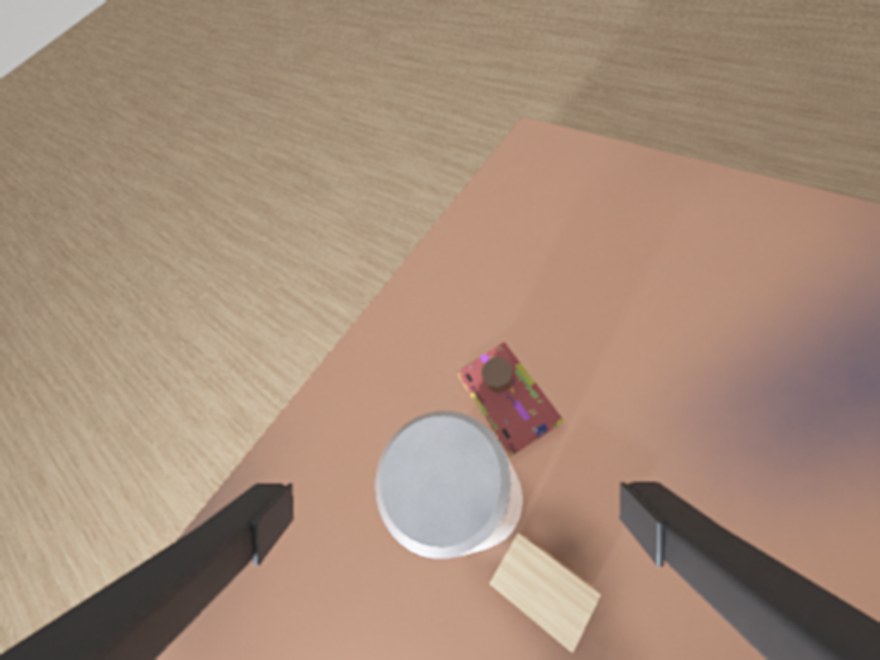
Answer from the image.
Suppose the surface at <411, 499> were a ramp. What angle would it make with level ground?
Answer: 0 deg
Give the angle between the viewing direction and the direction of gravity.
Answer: 30 deg
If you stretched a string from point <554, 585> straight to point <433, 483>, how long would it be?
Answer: 102 millimeters
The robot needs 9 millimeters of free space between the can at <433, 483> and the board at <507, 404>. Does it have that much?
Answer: no
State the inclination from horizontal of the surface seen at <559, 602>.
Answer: 0 deg
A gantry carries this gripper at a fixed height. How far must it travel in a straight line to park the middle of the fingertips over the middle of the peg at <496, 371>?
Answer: 101 millimeters
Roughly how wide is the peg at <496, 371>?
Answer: 24 millimeters
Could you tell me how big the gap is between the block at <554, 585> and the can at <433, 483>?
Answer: 5 millimeters
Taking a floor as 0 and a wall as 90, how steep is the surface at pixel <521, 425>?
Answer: 0 deg
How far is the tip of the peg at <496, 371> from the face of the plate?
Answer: 16 millimeters
